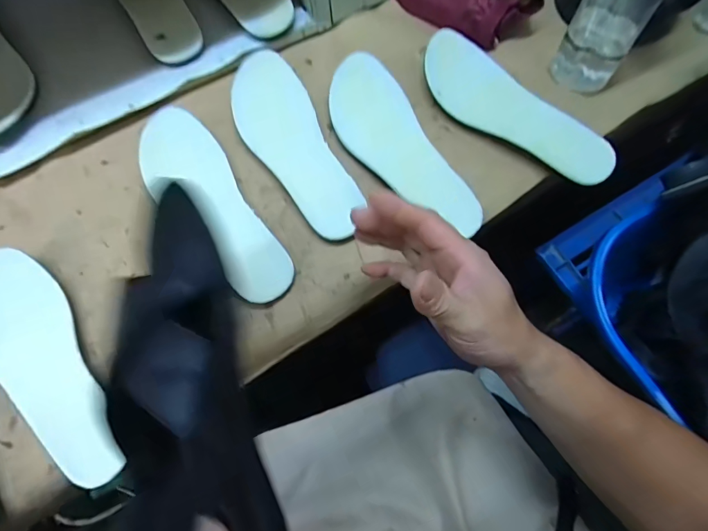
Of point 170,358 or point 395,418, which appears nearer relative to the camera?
point 170,358

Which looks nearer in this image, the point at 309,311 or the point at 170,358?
the point at 170,358

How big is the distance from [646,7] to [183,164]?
493 mm

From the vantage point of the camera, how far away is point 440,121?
46.8cm

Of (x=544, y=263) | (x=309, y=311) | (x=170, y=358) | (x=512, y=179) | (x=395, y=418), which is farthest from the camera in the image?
(x=544, y=263)

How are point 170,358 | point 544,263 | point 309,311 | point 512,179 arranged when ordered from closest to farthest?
point 170,358 → point 309,311 → point 512,179 → point 544,263

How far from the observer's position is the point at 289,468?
1.662 ft

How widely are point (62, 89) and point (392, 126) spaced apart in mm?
379

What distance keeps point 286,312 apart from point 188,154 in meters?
0.204

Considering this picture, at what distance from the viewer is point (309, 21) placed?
501mm

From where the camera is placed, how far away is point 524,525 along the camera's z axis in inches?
16.72

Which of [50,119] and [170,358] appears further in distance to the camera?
[50,119]

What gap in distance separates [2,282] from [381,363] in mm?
446

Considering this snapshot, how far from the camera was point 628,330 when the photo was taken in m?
0.484

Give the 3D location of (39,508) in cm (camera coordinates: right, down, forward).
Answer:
(-28.4, 21.9, 37.0)

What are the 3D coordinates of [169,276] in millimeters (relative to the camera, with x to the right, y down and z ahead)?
(-110, 7, 244)

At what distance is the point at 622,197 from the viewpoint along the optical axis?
0.656m

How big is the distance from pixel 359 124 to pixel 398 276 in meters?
0.192

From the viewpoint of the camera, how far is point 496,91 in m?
0.450

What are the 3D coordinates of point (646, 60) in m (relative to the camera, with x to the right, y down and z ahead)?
(0.363, -0.254, 0.509)

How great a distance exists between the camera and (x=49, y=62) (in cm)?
48.7

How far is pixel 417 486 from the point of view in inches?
17.89

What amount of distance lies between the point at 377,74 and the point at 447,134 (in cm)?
10.4
